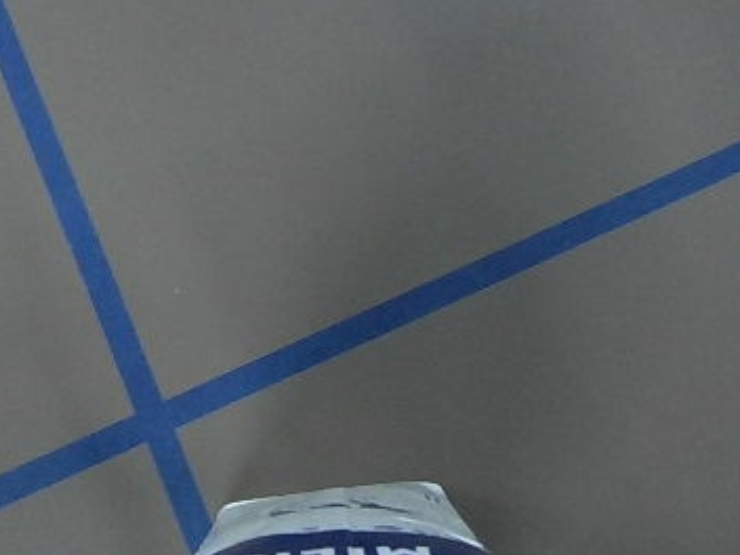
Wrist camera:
Operator: I'd like the distance from the camera to point (150, 261).
Robot: It's about 33.5cm away.
Operator: Are the camera and point (490, 101) separated by more than 19cm?
Robot: Yep
Operator: Estimate how far point (541, 272) lies from point (448, 144) in the physical scene.
Robot: About 5.5cm apart.
Operator: Please estimate how far point (329, 549) lies from point (524, 427).
Robot: Approximately 15.0cm.
Operator: what depth is point (541, 272) at
Robot: I'd estimate 34.1cm.
Operator: For this image, is the camera closer to point (329, 549) or not, when compared with point (448, 144)?
Robot: Yep
